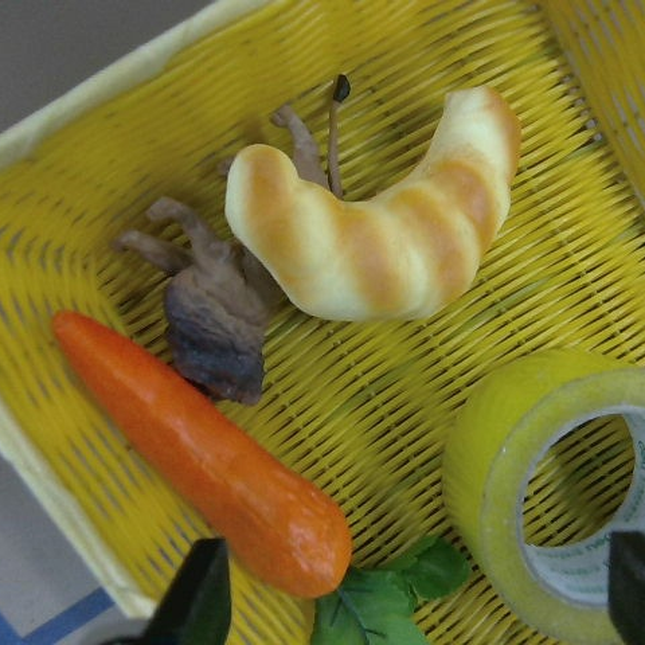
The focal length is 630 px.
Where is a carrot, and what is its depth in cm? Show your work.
Location: (206, 458)
Opposite edges: (61, 348), (341, 576)
Span in the image = √((341 − 61)² + (576 − 348)²) = 361 px
True span ≈ 13.6 cm
Distance from the camera = focal length × true span ÷ span in the image = 630 × 13.6 ÷ 361 = 23.7 cm
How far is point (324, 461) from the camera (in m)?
0.280
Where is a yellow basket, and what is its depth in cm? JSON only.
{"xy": [18, 402], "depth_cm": 19.9}
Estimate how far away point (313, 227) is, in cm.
20.9
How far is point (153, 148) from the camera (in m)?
0.220
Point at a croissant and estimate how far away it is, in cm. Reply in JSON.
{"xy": [366, 229], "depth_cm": 21.8}
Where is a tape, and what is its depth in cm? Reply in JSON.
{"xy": [594, 497], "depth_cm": 30.7}
